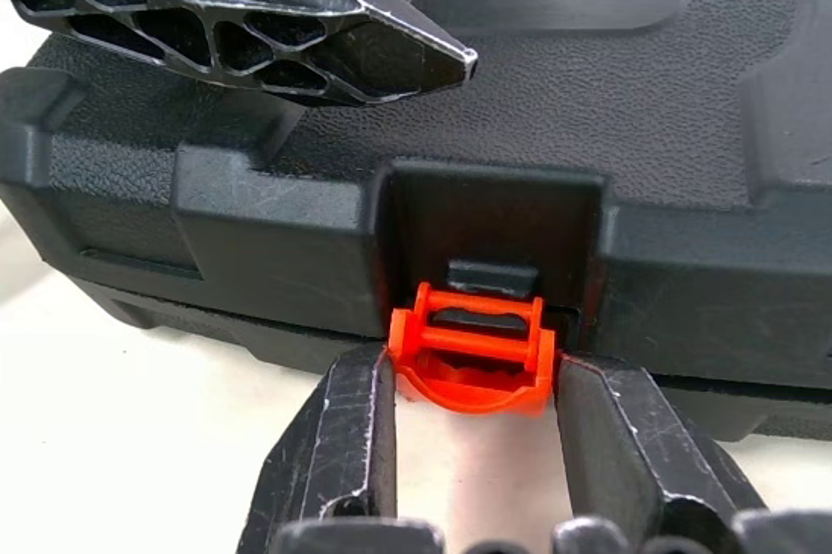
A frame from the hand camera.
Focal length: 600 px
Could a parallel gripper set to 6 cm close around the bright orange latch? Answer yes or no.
yes

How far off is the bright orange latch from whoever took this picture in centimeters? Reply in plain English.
10.9 cm.

